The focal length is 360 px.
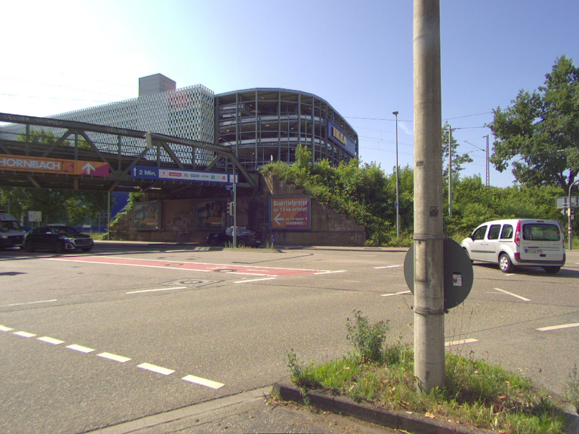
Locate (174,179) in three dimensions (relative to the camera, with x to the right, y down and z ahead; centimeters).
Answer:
(-943, -297, 2908)

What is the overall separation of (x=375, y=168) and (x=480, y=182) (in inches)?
761

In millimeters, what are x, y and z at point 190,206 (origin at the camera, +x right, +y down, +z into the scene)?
(-9839, -998, 35406)

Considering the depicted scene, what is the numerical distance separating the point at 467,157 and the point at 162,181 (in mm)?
28931

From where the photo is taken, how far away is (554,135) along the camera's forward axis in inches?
1715

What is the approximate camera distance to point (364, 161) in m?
34.4

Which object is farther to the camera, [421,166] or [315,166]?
[315,166]

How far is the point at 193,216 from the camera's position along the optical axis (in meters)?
35.2

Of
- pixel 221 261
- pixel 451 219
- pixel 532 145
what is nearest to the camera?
pixel 221 261

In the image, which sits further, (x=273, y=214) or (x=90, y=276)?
(x=273, y=214)

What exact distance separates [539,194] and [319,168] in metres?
38.6

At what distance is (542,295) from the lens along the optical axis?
8028 millimetres

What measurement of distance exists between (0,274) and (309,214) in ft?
70.5

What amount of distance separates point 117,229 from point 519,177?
5197 centimetres

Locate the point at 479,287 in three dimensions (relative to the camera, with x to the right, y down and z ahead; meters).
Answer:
(4.83, 1.73, 9.13)

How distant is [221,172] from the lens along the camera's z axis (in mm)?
31157

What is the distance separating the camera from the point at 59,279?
11.5m

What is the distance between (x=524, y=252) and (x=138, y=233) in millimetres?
35549

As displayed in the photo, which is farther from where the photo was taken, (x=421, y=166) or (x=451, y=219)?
(x=451, y=219)

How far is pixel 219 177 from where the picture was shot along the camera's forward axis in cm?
3106

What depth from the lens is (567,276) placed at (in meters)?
10.8

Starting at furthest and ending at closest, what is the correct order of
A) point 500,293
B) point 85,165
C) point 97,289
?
point 85,165
point 97,289
point 500,293

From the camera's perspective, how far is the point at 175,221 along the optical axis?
118 feet
